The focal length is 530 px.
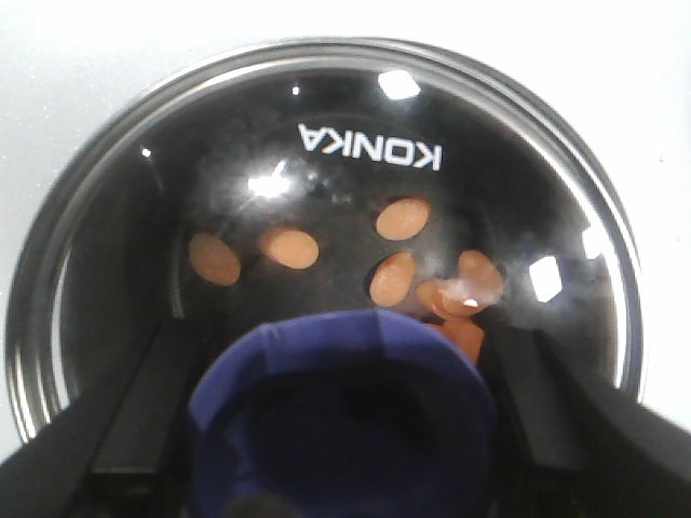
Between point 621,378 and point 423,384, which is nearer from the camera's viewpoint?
point 423,384

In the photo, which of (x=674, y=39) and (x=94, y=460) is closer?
(x=94, y=460)

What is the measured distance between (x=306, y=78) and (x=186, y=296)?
0.383 ft

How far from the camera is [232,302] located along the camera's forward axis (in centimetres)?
22.2

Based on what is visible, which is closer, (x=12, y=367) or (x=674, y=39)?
(x=12, y=367)

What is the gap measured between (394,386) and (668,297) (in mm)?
217

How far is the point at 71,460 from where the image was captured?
6.9cm

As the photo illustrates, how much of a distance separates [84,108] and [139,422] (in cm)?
18.4

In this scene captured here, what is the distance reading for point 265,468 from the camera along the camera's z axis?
0.097 meters

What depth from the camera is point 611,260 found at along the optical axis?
0.452 feet

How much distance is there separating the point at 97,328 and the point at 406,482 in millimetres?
138

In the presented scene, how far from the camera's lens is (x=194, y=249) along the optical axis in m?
0.218

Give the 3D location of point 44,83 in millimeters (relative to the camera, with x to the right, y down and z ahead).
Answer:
(-125, -63, 222)

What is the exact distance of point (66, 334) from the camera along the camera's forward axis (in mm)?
181

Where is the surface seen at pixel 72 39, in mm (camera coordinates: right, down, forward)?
(-113, -81, 221)

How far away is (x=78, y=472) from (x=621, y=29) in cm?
26.4

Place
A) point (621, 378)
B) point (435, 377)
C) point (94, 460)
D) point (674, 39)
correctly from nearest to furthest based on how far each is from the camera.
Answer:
point (94, 460)
point (435, 377)
point (621, 378)
point (674, 39)

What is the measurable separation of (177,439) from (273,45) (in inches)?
5.44

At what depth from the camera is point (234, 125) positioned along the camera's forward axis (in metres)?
0.198

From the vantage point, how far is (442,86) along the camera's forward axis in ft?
0.434

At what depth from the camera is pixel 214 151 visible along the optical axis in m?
0.202

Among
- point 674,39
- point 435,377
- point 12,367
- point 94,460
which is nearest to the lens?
point 94,460

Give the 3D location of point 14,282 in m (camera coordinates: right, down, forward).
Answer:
(-0.107, 0.015, 0.172)
